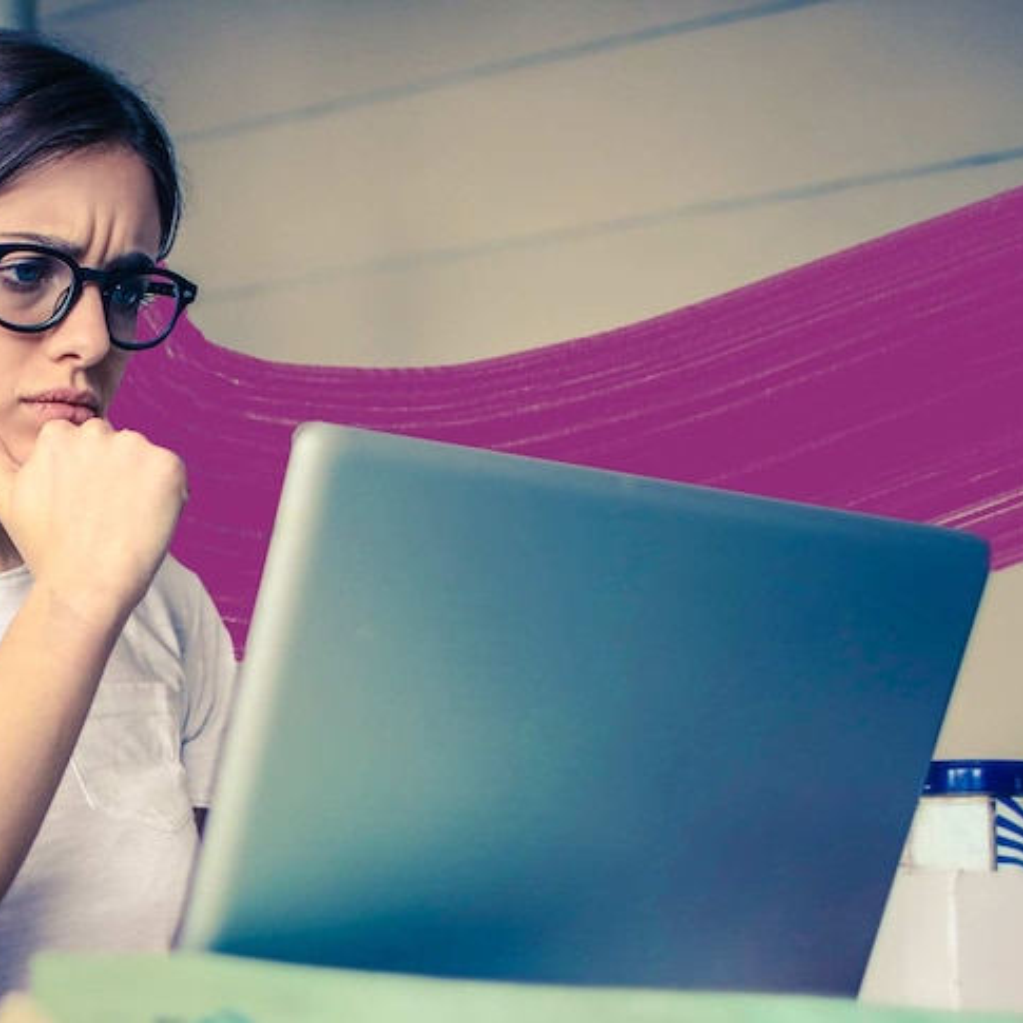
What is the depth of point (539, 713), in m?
0.65
